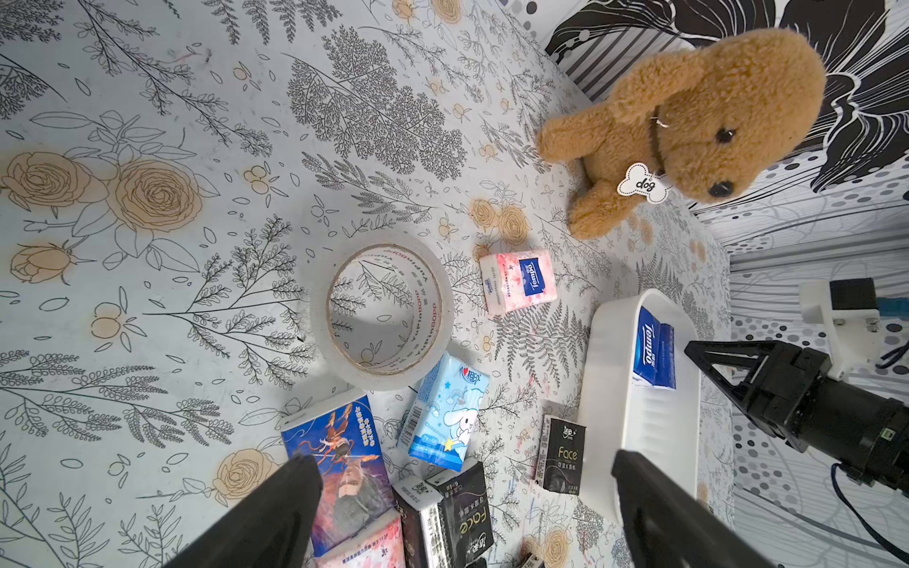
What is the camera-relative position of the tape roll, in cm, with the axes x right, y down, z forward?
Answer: (-5.9, -1.2, 25.7)
